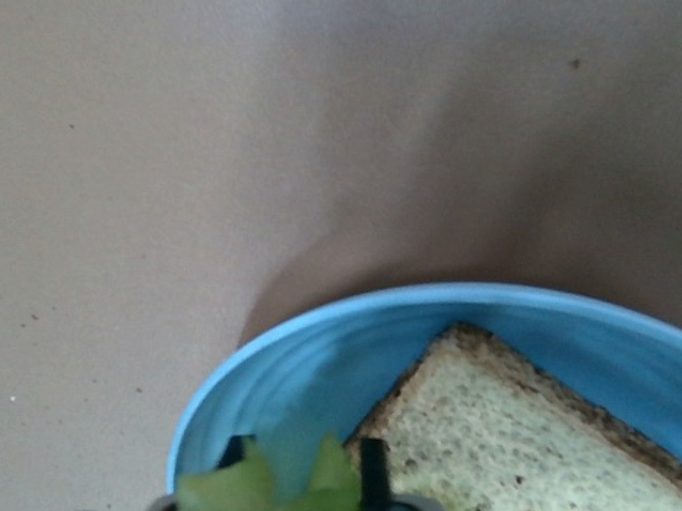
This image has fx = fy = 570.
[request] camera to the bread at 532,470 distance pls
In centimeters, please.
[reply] 16 cm
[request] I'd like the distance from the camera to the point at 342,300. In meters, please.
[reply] 0.17 m
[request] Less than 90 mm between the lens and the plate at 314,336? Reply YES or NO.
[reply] NO
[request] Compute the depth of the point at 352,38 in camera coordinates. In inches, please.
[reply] 5 in
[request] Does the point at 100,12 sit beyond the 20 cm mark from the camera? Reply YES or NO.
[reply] NO
